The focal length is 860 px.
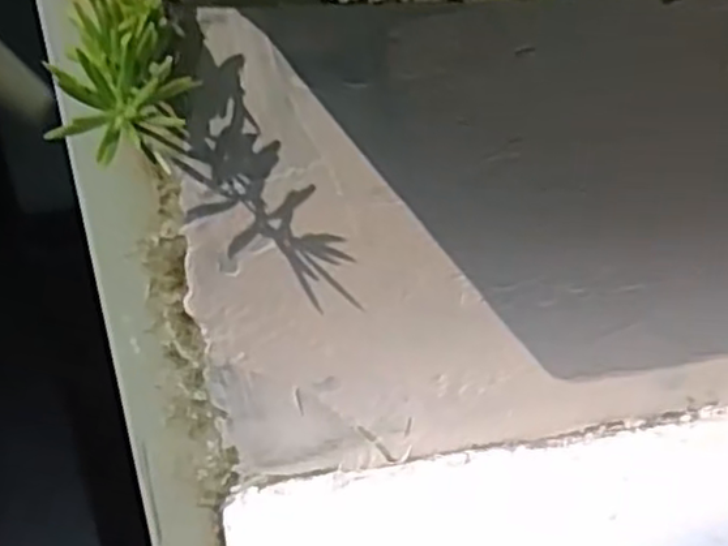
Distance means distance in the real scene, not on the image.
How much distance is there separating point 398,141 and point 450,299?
0.210 feet

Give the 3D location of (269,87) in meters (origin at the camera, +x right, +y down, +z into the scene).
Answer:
(-0.027, -0.053, 0.265)

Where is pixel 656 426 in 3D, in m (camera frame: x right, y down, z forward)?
(0.131, 0.069, 0.367)

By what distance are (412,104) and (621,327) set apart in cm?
13.0

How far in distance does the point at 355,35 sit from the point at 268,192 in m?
0.055

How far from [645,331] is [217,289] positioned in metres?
0.170

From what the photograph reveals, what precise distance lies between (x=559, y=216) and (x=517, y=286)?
0.030 m

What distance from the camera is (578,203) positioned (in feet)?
1.008

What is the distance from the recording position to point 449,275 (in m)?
0.309

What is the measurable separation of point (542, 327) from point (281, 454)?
0.369ft

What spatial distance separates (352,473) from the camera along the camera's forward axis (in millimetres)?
343

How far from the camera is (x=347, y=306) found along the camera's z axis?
30.6 cm

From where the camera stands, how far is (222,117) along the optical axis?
265mm

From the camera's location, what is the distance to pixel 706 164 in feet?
1.024

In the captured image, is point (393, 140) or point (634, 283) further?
point (634, 283)

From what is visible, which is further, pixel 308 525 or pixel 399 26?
pixel 308 525

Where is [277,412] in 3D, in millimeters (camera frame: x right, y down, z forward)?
(-31, 53, 321)

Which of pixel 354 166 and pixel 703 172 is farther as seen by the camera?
pixel 703 172

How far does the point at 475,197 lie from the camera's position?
0.980 feet

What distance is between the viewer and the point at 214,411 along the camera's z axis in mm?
314

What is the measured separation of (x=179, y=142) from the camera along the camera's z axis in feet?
0.869
